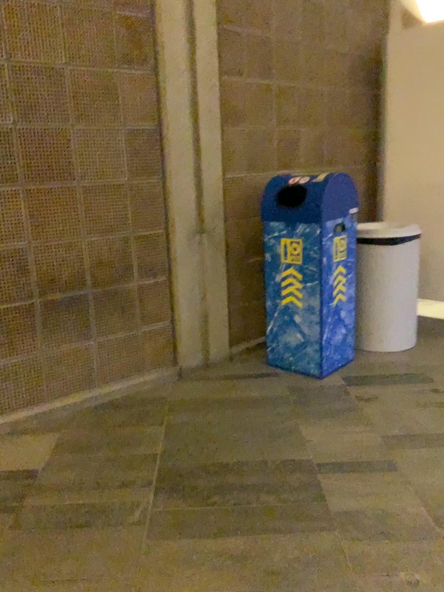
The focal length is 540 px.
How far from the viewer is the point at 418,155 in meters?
3.62

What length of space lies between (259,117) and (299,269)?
96cm

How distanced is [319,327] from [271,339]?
318 mm

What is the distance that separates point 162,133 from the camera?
2668mm

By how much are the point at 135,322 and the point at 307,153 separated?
1.60 m

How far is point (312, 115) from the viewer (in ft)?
11.3

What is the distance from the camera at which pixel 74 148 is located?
241 centimetres

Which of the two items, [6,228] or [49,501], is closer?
[49,501]

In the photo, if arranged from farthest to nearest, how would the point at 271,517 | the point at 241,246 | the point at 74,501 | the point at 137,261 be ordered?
the point at 241,246 > the point at 137,261 > the point at 74,501 > the point at 271,517

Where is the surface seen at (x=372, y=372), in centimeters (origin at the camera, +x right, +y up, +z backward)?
(81, -41, -292)

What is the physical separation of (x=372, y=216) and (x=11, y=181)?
107 inches

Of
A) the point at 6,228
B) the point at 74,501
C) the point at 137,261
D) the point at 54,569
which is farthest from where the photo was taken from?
the point at 137,261

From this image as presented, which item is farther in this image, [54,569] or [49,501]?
[49,501]

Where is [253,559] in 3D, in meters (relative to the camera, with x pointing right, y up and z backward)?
(0.09, -0.76, -1.57)

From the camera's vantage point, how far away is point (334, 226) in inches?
109

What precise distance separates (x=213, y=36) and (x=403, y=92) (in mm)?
1523

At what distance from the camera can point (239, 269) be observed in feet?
10.3

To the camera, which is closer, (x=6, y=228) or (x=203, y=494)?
(x=203, y=494)

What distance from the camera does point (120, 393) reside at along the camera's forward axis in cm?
273

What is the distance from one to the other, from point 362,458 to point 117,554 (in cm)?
97

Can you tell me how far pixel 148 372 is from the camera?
285 cm

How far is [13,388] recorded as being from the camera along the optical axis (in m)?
2.45

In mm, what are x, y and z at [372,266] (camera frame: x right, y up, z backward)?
(873, 169, -3134)
